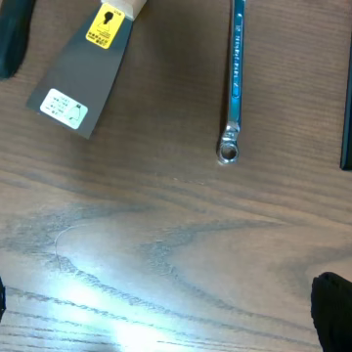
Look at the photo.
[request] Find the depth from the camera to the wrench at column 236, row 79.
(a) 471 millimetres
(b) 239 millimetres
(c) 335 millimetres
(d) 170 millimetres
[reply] (b)
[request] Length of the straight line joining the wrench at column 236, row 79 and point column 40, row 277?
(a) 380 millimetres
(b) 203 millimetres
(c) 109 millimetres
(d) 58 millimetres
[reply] (b)
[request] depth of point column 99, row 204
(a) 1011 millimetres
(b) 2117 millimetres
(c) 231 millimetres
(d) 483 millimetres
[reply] (c)
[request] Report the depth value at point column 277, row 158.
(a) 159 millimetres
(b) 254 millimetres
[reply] (b)
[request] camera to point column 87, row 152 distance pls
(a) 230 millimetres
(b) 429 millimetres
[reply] (a)
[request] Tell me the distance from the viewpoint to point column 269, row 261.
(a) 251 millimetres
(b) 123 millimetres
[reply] (a)
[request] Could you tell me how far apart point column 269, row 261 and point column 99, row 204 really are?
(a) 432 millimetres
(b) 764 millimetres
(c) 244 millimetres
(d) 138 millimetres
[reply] (d)
